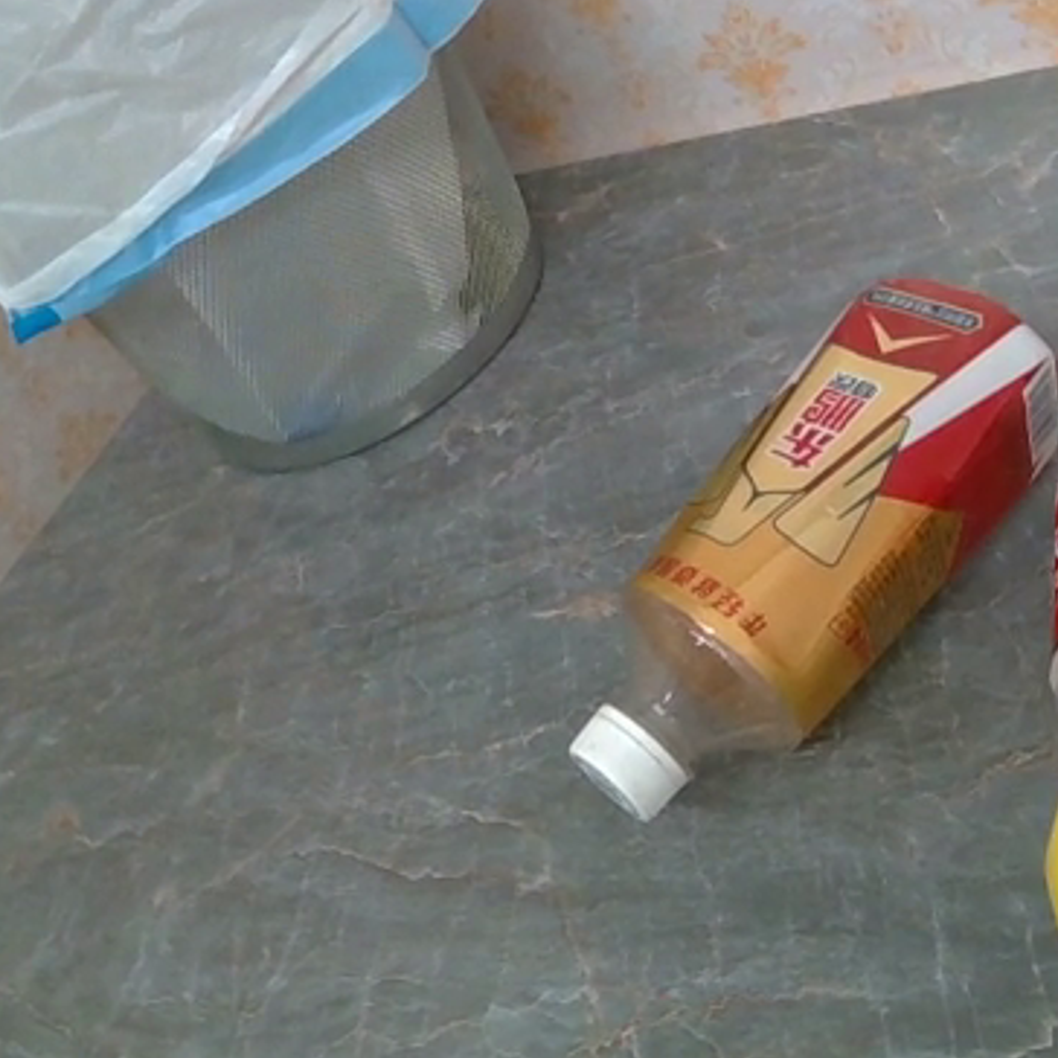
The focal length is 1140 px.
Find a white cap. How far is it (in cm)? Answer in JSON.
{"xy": [620, 757], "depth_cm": 30.5}
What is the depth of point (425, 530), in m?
0.49
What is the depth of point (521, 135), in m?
0.69
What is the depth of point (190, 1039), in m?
0.36
